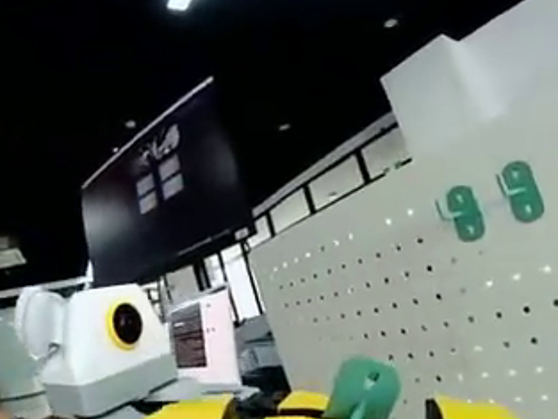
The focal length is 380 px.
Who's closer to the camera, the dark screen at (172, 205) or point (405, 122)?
the dark screen at (172, 205)
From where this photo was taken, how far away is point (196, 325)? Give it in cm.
89.4 centimeters
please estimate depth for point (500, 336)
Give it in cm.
24.6 centimeters
